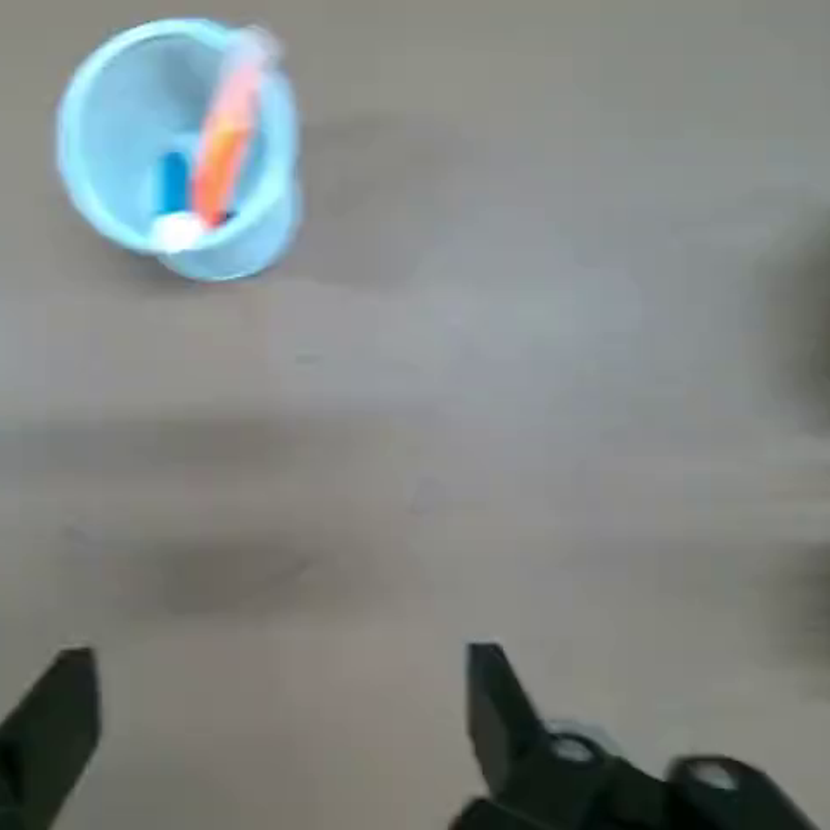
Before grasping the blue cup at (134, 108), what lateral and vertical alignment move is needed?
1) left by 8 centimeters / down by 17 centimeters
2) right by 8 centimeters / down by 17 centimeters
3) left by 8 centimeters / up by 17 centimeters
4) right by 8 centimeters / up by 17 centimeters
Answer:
3
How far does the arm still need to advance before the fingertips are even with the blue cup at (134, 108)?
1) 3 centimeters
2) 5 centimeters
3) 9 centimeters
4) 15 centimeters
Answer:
4
